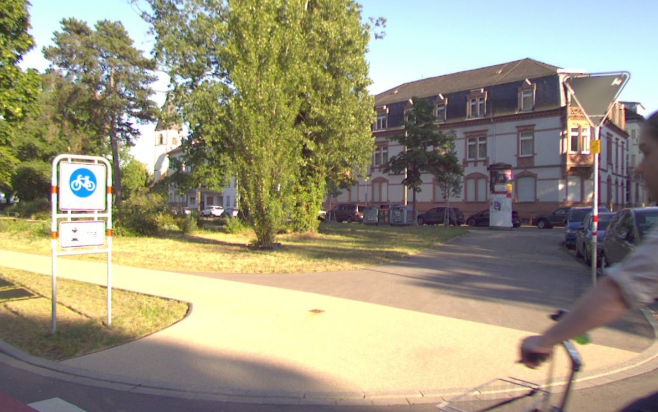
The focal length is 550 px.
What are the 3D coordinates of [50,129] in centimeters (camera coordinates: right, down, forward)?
(-3017, -804, 5899)

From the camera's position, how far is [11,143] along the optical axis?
1289cm

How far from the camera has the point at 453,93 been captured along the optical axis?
5273 cm

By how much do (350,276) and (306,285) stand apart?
1197 millimetres

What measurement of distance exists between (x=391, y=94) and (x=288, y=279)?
2134 inches

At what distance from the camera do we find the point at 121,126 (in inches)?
2524

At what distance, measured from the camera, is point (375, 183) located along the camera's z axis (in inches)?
2358

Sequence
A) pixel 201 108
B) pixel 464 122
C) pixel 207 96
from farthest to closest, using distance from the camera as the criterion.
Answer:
pixel 464 122
pixel 201 108
pixel 207 96

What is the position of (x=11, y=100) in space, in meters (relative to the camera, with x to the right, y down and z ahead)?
(-6.98, -2.25, 11.96)

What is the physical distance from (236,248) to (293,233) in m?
6.33

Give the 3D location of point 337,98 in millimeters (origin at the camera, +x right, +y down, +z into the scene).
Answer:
(331, -4069, 21483)

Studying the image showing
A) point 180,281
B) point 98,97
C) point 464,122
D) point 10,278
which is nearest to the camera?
point 180,281

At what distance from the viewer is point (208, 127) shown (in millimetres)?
39567

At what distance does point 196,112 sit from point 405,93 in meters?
24.9

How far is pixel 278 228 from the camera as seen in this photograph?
16063 millimetres

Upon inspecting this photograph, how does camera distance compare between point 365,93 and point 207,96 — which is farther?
point 207,96

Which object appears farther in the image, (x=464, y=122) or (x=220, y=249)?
(x=464, y=122)

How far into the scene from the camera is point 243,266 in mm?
12346

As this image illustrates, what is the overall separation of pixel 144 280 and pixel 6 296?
2.30m

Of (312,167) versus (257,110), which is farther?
(312,167)

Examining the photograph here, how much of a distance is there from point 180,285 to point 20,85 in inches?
254

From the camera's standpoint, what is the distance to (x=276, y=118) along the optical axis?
613 inches

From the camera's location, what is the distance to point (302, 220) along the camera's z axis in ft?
73.1
